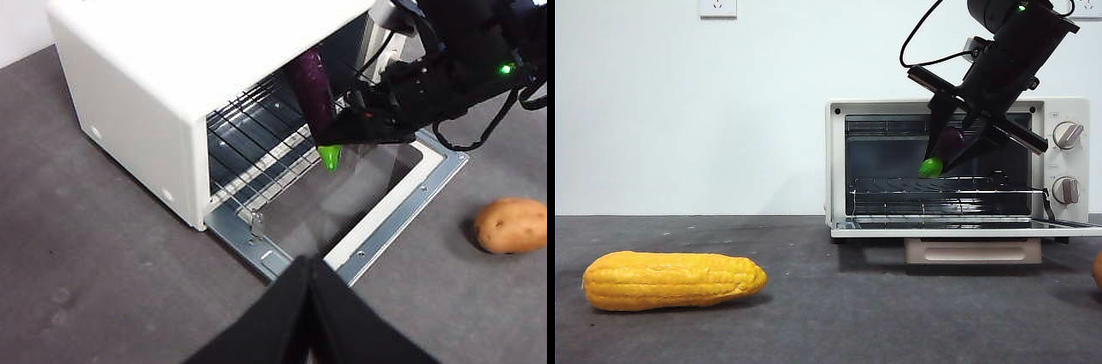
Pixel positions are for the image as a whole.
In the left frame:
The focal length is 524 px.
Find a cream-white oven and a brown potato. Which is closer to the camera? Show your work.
Cream-white oven: at (201, 41), depth ≈ 47.4 cm
Brown potato: at (518, 224), depth ≈ 57.9 cm
Comparison: 47.4 < 57.9
Answer: cream-white oven
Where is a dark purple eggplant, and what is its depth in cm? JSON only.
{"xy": [311, 89], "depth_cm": 54.9}
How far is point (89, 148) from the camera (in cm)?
64.4
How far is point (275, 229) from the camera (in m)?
0.601
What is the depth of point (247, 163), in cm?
61.2
